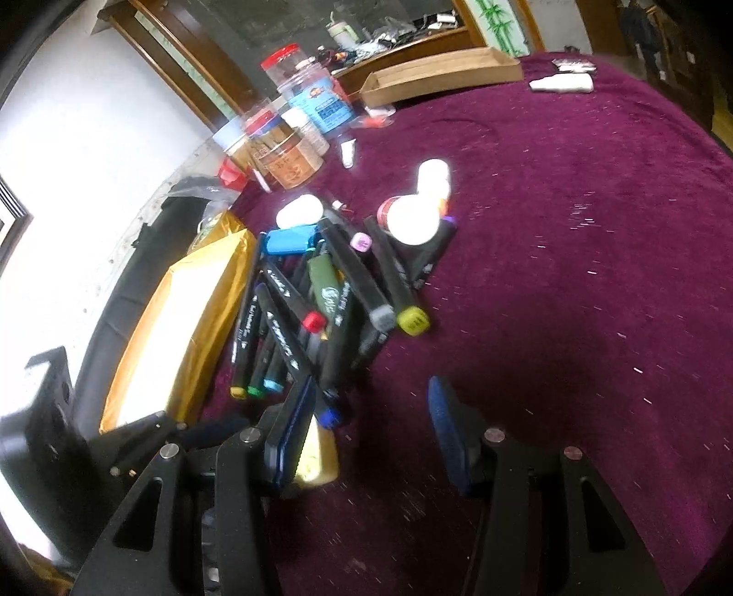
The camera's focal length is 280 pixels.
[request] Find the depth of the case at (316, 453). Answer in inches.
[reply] Approx. 5.3 in.
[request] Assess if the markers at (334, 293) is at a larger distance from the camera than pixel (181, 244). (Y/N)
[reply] N.
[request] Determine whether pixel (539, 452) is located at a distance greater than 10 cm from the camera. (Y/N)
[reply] N.
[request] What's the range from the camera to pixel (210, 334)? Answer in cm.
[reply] Approx. 25.2 cm.
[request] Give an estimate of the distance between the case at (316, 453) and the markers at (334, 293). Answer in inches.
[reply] Approx. 4.3 in.
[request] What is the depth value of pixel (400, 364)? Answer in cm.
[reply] Approx. 16.3 cm.
